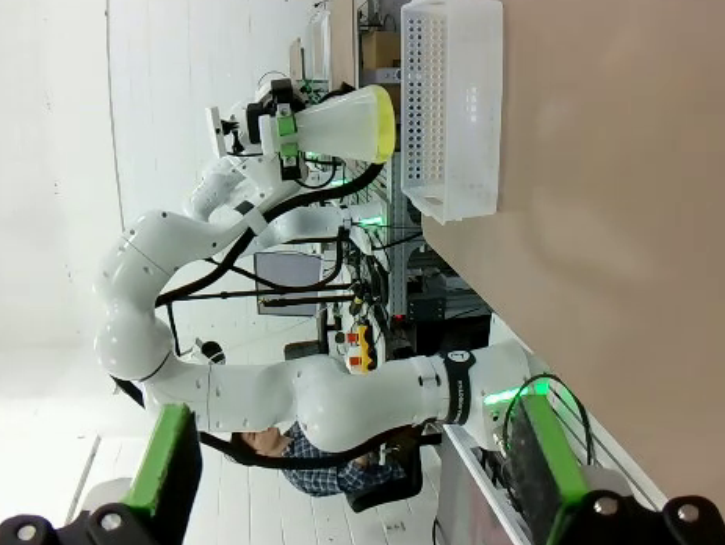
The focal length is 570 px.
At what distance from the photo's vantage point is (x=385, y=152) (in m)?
0.73

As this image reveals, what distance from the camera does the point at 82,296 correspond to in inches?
184.71

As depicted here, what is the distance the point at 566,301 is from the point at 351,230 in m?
1.50

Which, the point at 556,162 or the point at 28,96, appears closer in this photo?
the point at 556,162

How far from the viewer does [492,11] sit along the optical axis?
1.994 ft

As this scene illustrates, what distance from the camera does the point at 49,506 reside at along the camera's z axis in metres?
2.85

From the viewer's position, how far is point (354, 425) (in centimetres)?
81.6

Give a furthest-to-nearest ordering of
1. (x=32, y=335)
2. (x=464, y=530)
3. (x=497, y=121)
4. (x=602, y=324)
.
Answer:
1. (x=32, y=335)
2. (x=464, y=530)
3. (x=497, y=121)
4. (x=602, y=324)

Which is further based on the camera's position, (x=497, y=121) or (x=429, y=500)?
(x=429, y=500)

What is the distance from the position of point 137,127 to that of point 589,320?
4.56 metres

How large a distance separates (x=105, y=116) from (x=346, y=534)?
3.69 meters

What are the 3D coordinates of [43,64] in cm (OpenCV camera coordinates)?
(-264.4, -172.7, 397.5)

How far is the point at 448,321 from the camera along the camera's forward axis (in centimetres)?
236.8

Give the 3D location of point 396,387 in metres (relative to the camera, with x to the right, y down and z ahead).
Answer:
(0.055, 0.181, 0.880)

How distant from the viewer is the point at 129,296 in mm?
786

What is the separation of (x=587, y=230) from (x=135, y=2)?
4.61 metres

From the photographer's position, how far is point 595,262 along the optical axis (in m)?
0.50

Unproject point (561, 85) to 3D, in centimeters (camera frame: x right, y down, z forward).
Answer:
(20.1, -18.6, 52.4)

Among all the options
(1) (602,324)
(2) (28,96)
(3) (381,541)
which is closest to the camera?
(1) (602,324)

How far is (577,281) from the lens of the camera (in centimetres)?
53.5

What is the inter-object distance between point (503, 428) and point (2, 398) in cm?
434.3

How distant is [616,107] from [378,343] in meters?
1.74
